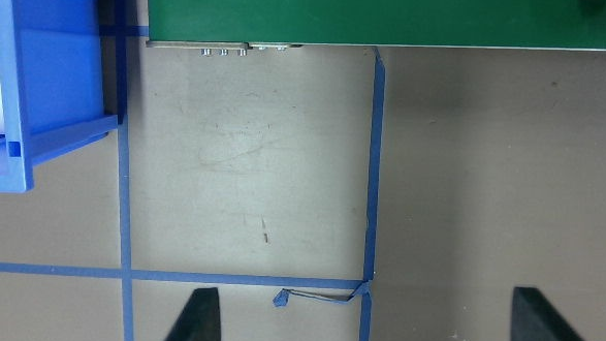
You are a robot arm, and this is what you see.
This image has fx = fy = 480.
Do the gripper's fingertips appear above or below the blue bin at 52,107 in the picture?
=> below
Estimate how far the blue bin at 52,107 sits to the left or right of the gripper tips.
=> left: 226 millimeters
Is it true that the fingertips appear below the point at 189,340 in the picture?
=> no
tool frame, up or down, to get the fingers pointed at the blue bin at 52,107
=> up
